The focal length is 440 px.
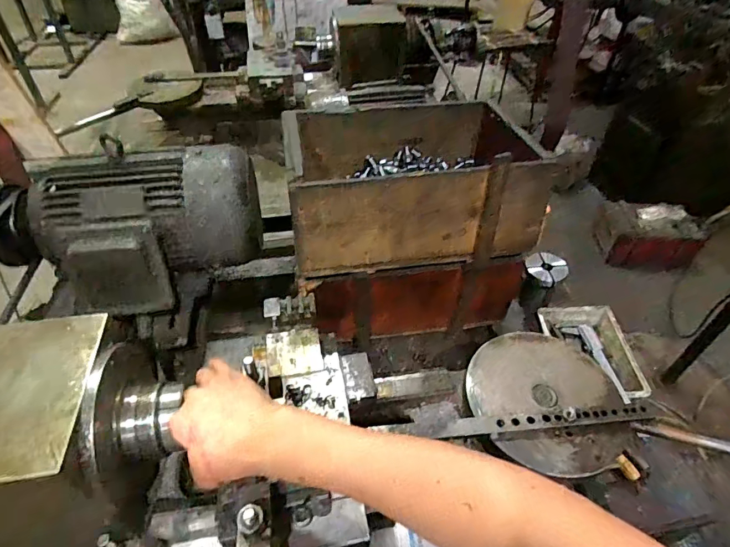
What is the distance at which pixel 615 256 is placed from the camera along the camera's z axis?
1.961 m

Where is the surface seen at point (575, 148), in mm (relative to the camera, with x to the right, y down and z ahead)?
(1142, -682, 2412)

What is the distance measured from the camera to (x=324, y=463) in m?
0.318

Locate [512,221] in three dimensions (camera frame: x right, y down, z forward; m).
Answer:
(0.211, -0.074, 0.634)

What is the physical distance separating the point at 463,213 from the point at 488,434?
282 mm

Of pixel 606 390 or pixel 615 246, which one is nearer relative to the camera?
pixel 606 390

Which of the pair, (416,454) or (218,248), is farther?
(218,248)

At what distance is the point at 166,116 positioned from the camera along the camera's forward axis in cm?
126.3

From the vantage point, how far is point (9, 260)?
0.657 meters

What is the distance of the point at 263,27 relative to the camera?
8.407 ft

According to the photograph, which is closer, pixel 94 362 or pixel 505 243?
pixel 94 362

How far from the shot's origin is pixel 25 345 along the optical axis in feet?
1.330

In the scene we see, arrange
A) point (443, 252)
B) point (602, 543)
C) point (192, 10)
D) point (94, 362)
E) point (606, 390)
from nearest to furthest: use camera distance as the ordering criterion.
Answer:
point (602, 543), point (94, 362), point (606, 390), point (443, 252), point (192, 10)

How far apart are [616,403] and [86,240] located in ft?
2.284

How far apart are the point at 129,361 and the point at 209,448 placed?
161 millimetres

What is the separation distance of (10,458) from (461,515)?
1.090ft

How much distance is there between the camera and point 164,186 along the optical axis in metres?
0.627

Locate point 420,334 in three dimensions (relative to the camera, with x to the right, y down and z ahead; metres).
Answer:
(0.096, 0.106, 0.774)

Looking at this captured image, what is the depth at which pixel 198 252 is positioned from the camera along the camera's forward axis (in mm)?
663

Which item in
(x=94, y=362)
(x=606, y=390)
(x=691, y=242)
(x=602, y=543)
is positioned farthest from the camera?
(x=691, y=242)

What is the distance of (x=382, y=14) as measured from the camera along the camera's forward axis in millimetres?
1153

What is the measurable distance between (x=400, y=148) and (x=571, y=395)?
0.481 meters

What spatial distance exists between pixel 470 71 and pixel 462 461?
2.163 m
